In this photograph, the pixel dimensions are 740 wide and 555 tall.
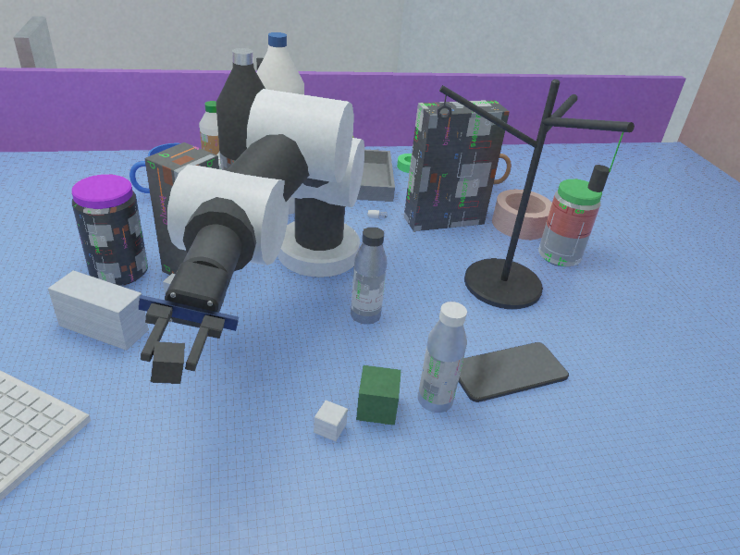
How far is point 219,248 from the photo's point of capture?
623 mm

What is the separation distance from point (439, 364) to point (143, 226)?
61.8 centimetres

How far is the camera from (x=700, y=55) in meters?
2.91

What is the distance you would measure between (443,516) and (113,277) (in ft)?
1.92

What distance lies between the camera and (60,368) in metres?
0.77

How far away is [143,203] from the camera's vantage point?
110.9cm

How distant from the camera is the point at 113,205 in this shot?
833mm

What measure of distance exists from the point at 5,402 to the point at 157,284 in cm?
28.0

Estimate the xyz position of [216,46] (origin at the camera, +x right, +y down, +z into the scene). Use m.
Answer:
(-0.844, -1.272, 3.300)

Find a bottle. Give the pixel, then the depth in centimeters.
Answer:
(369, 277), 83.4 centimeters

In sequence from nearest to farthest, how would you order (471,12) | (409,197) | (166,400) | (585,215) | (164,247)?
(166,400), (164,247), (585,215), (409,197), (471,12)

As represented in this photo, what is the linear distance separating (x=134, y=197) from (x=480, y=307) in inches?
21.43

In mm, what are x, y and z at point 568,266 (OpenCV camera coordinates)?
(347, -19, 1048)

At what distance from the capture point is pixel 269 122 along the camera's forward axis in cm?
73.9

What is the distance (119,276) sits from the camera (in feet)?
2.94

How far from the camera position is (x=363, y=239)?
2.678ft

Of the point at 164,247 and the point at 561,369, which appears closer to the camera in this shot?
the point at 561,369

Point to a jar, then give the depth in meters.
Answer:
[569, 223], 0.993 meters

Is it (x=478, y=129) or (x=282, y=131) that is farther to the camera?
(x=478, y=129)
